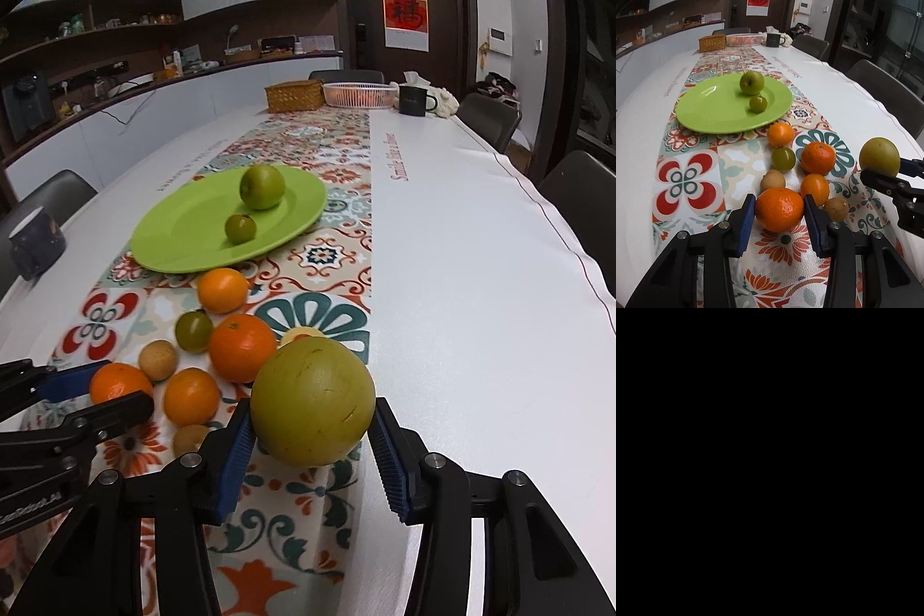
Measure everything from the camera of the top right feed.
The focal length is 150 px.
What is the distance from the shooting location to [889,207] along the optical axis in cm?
14.7

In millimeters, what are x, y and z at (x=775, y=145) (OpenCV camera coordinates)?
(7, -10, 184)

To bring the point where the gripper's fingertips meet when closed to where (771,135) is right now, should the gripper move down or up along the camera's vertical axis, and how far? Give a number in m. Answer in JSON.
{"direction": "up", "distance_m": 0.064}

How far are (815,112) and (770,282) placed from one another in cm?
27.5

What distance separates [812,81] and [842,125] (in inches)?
7.91

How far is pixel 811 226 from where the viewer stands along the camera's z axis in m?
0.08

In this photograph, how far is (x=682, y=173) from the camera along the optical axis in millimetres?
163

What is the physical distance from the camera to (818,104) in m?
0.29

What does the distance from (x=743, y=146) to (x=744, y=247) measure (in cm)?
14.4

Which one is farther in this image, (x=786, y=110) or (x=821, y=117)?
(x=821, y=117)

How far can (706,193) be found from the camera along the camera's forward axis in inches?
5.92

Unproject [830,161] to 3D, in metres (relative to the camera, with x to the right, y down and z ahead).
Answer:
(0.068, 0.008, 0.155)

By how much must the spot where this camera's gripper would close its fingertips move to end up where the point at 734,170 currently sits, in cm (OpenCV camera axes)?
(-5.0, -2.2, 4.4)

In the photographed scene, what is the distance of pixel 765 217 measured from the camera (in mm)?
103

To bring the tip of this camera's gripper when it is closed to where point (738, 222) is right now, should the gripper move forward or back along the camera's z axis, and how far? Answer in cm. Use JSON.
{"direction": "back", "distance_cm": 5.0}

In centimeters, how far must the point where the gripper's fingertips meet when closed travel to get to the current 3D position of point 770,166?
5.8

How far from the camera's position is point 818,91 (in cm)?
33.5

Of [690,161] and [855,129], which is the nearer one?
[690,161]

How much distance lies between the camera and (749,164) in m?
0.18

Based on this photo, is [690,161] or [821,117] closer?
[690,161]

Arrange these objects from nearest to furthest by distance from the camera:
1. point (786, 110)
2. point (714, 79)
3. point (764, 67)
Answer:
point (786, 110), point (714, 79), point (764, 67)

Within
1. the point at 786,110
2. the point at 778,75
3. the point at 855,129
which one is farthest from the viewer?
the point at 778,75

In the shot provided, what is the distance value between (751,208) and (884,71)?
628mm

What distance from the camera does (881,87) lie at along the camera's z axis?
1.228 ft

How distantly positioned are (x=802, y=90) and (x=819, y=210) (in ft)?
1.02

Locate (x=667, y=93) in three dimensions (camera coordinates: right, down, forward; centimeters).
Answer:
(-28.7, -17.2, 30.6)

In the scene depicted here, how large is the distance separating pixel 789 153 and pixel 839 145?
10.2 cm
